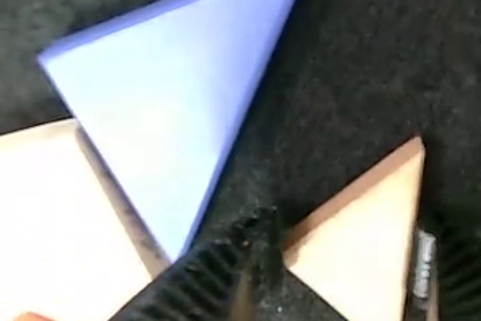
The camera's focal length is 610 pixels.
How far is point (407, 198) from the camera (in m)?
0.11
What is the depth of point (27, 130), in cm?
11.7
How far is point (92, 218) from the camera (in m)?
0.12
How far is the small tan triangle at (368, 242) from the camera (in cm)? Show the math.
Physical size: about 2.5 cm
Edges: (288, 233), (412, 248)
Size in pixels = sqrt((412 - 288)^2 + (248 - 233)^2) = 125 px
Distance from the camera = focal length * physical size / size in pixels = 610 * 2.5 / 125 = 12.2 cm
